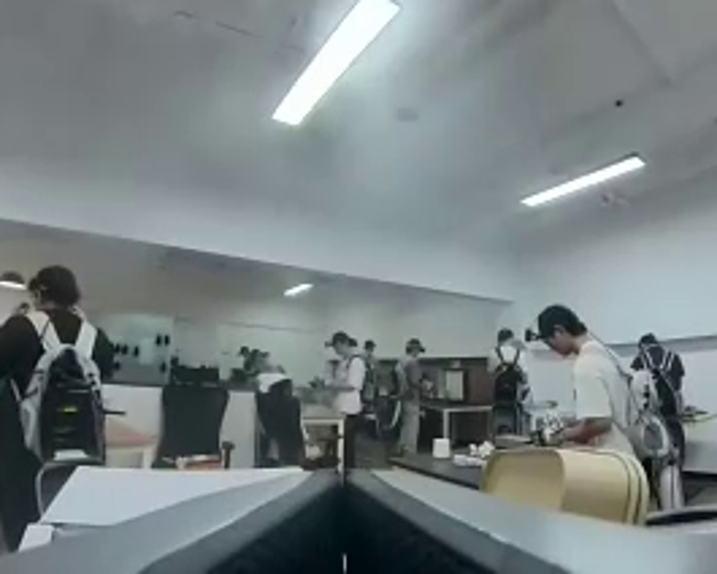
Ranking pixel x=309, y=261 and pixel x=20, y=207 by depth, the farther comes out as pixel x=309, y=261.
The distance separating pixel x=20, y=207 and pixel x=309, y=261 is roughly 8.8 ft.
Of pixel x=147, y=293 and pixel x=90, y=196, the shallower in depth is pixel x=90, y=196.
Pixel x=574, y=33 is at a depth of 8.5 ft.
